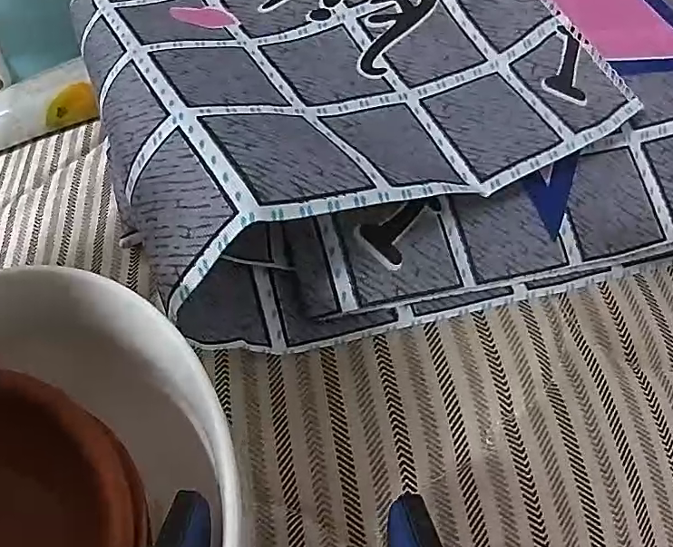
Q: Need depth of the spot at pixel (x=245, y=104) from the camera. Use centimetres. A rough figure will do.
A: It's roughly 15cm from the lens.
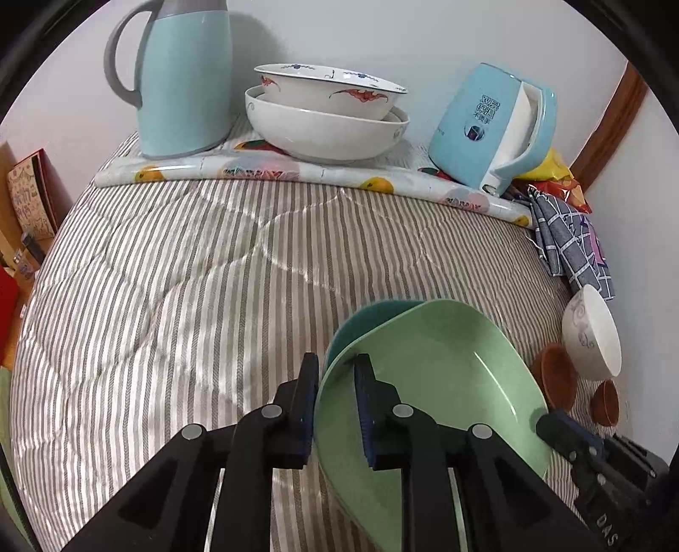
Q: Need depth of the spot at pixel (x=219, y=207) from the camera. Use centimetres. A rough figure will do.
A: It's roughly 21cm from the lens.
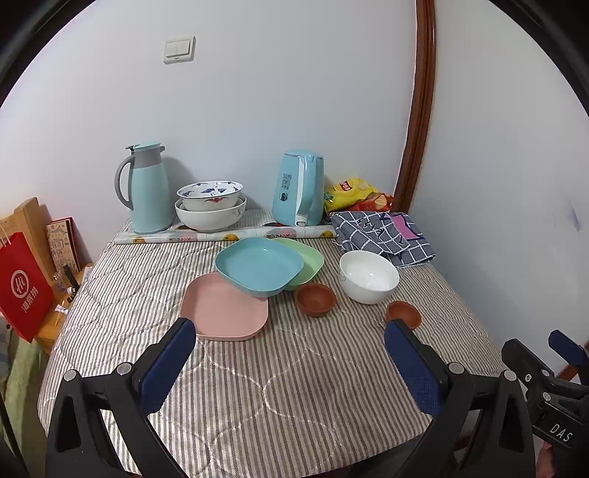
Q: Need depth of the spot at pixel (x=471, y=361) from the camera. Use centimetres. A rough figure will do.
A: It's roughly 30cm from the lens.
